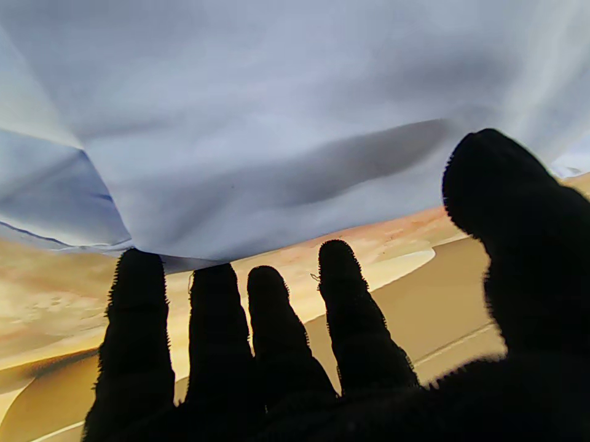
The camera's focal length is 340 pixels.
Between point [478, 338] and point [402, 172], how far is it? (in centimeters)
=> ~20.4 cm
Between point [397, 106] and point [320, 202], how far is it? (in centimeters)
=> ~4.5 cm
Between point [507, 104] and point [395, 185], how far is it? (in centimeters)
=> ~4.4 cm
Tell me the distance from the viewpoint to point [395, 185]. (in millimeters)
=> ~131 mm
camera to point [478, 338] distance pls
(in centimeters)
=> ~26.3 cm
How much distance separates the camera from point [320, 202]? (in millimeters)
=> ~129 mm
